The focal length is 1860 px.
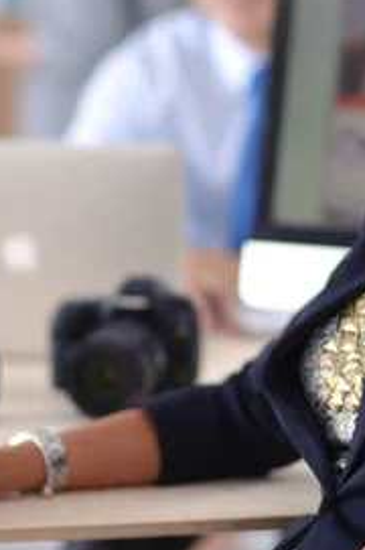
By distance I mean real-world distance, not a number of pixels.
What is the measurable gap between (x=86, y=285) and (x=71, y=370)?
0.36 meters

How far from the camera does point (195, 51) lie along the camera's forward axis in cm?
304

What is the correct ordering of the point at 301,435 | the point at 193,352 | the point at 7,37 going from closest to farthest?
the point at 301,435, the point at 193,352, the point at 7,37

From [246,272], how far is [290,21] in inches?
12.4

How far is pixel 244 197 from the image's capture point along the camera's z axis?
8.58ft

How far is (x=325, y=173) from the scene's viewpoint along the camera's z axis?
7.44ft

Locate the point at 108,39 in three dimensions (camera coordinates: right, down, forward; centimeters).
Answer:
(-18, -56, 441)

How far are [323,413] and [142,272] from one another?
0.82 metres

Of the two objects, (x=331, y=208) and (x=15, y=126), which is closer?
(x=331, y=208)

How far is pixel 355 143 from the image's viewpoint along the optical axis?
7.43 ft

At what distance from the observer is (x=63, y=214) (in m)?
2.29

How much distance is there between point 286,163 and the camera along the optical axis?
228cm

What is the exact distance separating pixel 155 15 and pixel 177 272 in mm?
2189

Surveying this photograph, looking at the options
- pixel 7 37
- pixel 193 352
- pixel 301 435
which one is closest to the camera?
pixel 301 435

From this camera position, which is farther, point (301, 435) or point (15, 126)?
point (15, 126)

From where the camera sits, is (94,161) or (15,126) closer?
(94,161)

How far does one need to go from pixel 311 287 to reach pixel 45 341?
13.4 inches

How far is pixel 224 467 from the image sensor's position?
1.71 m

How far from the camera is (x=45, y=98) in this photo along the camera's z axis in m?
4.66

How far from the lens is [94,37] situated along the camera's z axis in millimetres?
4433

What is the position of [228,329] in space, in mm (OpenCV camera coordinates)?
(61, 73, 2501)

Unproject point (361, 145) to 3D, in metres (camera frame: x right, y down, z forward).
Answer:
(0.22, -0.16, 2.26)

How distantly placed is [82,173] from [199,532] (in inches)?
32.1
